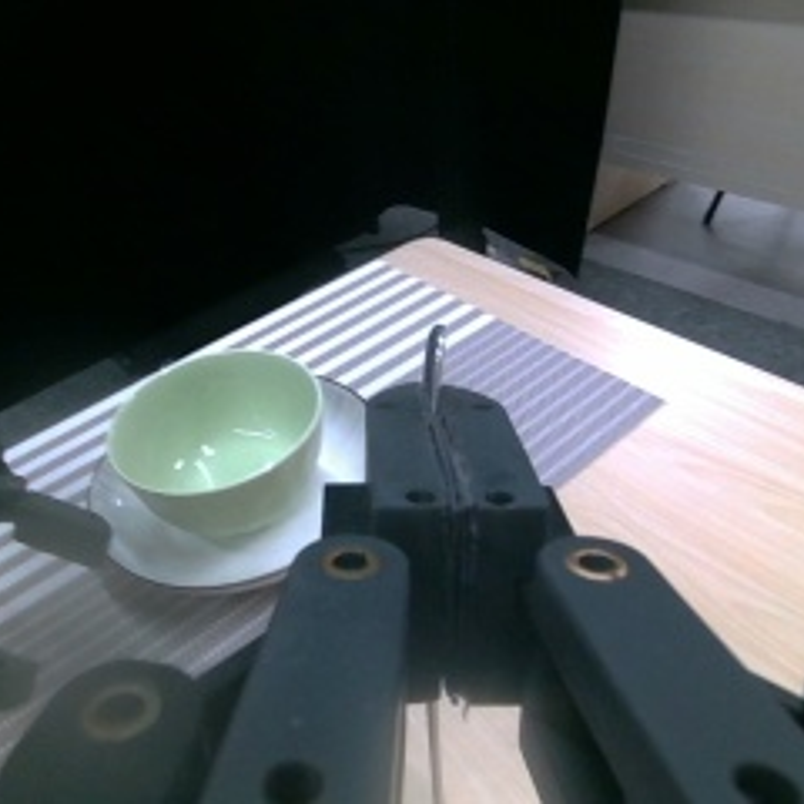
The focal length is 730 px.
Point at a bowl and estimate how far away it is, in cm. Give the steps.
Position in the image: (216, 427)
Edges: (108, 442), (319, 442)
Span in pixels = 319 - 108 = 211 px
True span ≈ 12.1 cm
Depth = focal length * true span / span in pixels = 730 * 12.1 / 211 = 41.9 cm
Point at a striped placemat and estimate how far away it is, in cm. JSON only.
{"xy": [72, 614], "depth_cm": 40.4}
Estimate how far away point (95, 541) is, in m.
0.304
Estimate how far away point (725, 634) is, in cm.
34.5
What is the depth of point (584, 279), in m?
1.822
